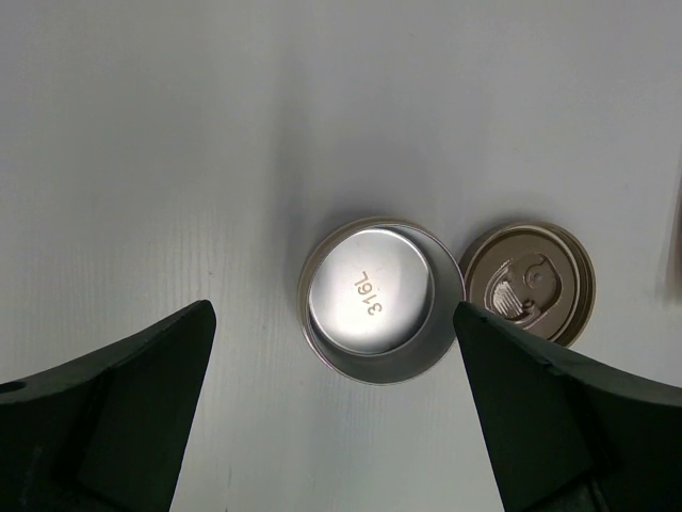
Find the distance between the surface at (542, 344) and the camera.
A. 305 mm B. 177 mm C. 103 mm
C. 103 mm
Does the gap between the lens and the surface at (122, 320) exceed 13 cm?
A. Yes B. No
A. Yes
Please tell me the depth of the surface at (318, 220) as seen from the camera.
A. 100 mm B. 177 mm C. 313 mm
C. 313 mm
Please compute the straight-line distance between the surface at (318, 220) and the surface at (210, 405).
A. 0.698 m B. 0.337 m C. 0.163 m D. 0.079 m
C. 0.163 m
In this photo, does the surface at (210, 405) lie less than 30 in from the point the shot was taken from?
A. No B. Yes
B. Yes
